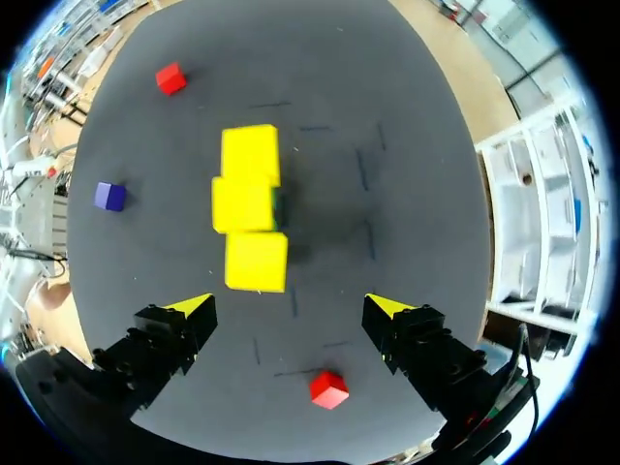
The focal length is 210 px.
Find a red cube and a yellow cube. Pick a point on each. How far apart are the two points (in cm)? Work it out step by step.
Red cube: at (170, 79), depth ≈ 17.3 cm
Yellow cube: at (255, 254), depth ≈ 10.4 cm
Offset across the image ≈ 24.2 cm
Depth offset = 17.3 - 10.4 = 6.9 cm
Straight-line distance = √(offset across the image² + depth offset²) = √(24.2² + 6.9²) = 25.2 cm
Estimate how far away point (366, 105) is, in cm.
20.3
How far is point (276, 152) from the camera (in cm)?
11.1
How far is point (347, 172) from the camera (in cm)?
19.8
